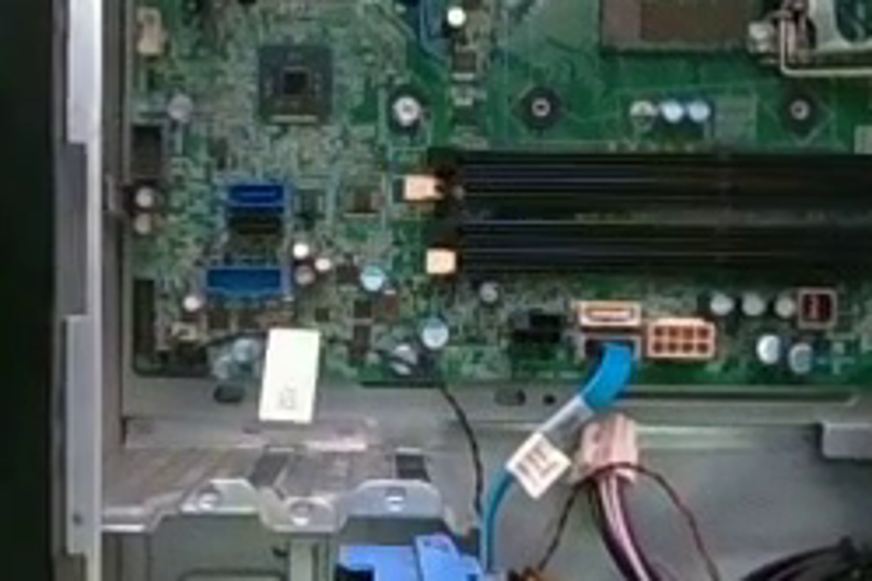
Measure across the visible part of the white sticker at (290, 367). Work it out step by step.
Actual size ≈ 2.5 cm
Opposite edges: (286, 423), (294, 329)
Size in pixels = sqrt((294 - 286)^2 + (423 - 329)^2) = 94 px
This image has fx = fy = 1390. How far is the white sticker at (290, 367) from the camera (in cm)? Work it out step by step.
Distance from the camera = focal length * actual size / size in pixels = 1390 * 2.5 / 94 = 37.0 cm
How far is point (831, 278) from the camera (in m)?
0.399
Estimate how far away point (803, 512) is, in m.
0.417
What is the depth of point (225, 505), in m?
0.266
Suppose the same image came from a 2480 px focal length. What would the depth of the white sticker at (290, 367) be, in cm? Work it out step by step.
Distance from the camera = focal length * actual size / size in pixels = 2480 * 2.5 / 94 = 66.0 cm
